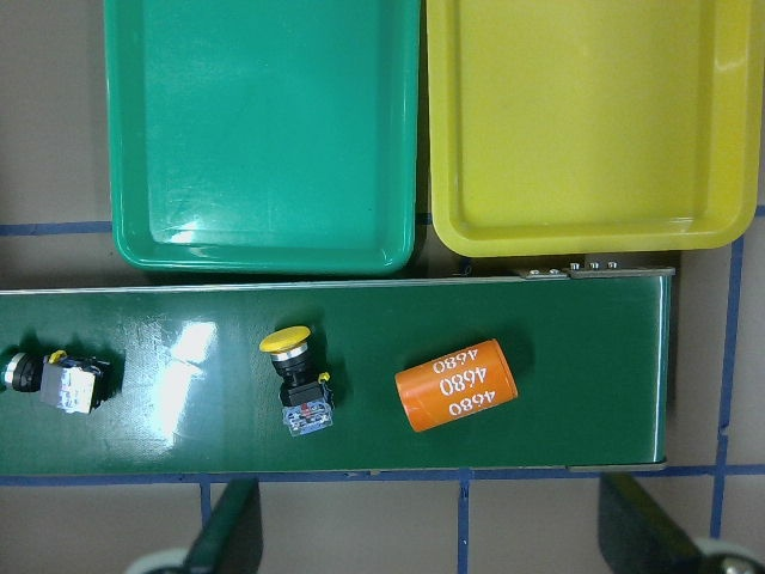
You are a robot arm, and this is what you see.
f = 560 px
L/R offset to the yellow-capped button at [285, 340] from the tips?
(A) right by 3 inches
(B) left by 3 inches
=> B
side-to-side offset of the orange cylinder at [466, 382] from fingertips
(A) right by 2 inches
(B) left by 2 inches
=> A
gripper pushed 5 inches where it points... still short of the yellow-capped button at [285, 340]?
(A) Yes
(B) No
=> A
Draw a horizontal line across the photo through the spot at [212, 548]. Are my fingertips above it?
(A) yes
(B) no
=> A
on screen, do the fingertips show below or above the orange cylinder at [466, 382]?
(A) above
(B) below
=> B
